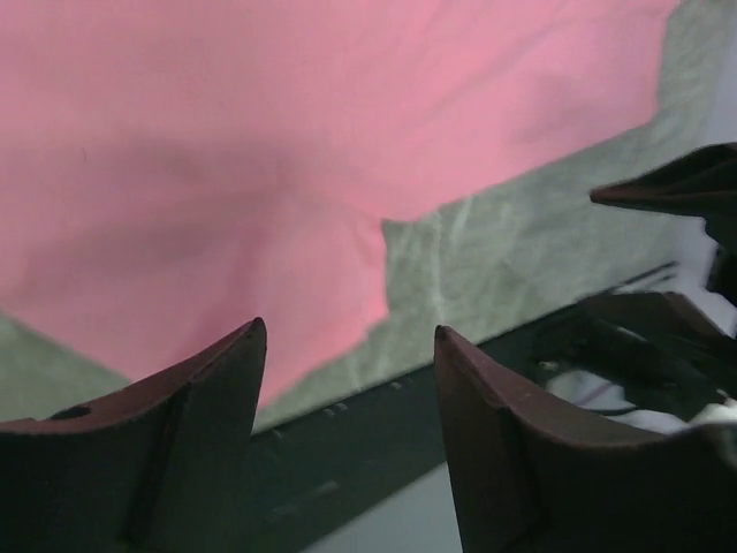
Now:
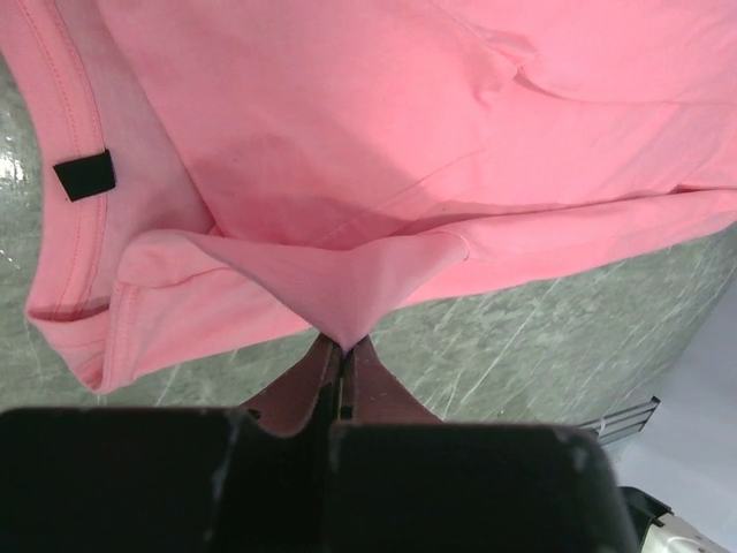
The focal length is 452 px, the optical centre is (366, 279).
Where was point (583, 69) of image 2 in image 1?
out of view
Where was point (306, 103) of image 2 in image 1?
out of view
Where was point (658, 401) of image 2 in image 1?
[674, 264]
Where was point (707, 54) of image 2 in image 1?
out of view
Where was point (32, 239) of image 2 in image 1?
out of view
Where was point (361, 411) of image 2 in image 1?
on the gripper
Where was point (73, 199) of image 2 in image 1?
out of view
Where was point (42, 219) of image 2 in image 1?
out of view
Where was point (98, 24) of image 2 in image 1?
out of view
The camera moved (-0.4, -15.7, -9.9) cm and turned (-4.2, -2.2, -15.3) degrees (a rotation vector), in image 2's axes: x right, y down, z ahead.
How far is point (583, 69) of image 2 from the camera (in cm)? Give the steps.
Match in image 1: out of view, so can't triangulate
Depth by eye ≈ 29.7 cm
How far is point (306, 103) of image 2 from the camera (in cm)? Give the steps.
Match in image 1: out of view, so can't triangulate
Depth by eye ≈ 22.0 cm
